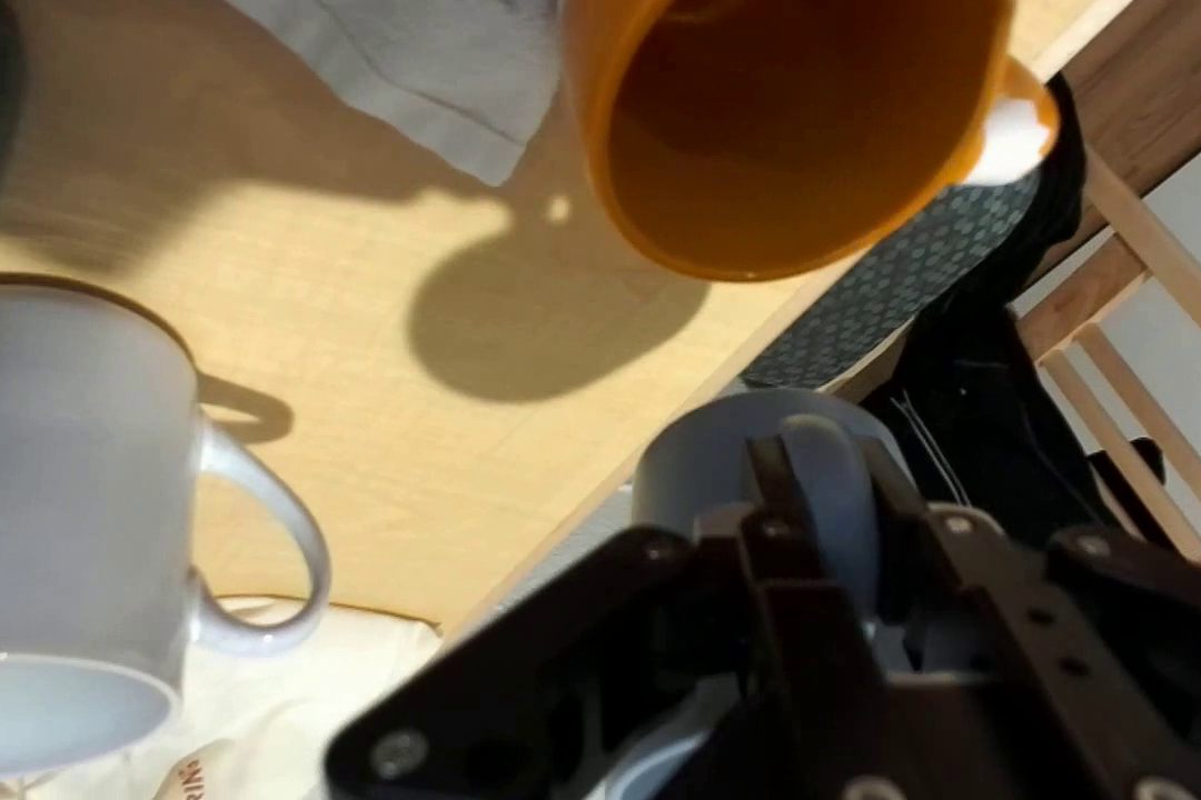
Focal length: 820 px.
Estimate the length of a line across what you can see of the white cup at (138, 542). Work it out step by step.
Physical span ≈ 13.0 cm
Opposite edges: (138, 313), (138, 740)
Span in pixels = 740 − 313 = 427 px
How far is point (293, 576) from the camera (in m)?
0.441
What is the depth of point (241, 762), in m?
0.497
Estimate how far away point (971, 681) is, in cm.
9.6
